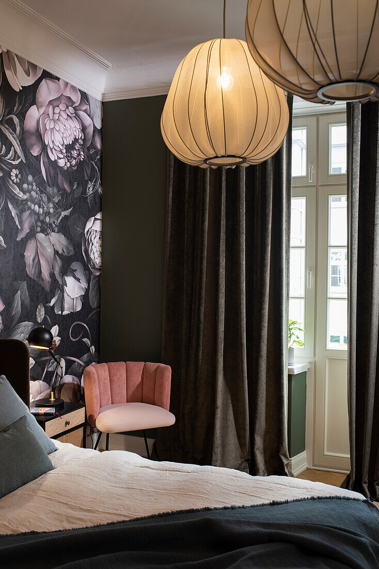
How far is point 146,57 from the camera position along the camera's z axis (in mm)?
3688

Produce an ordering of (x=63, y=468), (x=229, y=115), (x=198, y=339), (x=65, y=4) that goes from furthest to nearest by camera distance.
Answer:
(x=198, y=339) → (x=65, y=4) → (x=63, y=468) → (x=229, y=115)

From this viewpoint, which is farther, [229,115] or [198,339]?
[198,339]

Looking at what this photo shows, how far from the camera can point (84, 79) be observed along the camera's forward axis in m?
3.70

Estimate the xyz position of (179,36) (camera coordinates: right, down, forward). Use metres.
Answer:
(-0.07, -1.71, 3.36)

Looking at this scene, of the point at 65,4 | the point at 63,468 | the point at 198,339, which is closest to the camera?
the point at 63,468

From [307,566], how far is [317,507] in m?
0.36

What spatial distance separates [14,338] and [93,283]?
104cm

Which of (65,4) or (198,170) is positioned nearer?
(65,4)

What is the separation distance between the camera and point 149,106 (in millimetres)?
3828

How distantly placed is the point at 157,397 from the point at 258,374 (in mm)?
721

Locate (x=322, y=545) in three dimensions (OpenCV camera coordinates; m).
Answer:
(0.39, 0.77, 1.44)

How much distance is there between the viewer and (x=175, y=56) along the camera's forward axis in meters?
3.65

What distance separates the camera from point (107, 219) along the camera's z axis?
399 centimetres

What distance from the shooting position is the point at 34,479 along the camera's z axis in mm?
2002

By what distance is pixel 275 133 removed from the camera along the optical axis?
5.71 ft

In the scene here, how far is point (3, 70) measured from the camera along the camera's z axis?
9.60 feet

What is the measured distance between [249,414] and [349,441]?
68cm

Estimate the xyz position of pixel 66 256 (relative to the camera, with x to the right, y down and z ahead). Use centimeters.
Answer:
(-90, -20, 357)

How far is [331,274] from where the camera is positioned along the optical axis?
356cm

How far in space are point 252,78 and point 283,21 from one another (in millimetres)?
667

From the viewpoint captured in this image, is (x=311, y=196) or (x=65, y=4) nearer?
(x=65, y=4)

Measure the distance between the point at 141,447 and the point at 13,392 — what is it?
1.69 metres
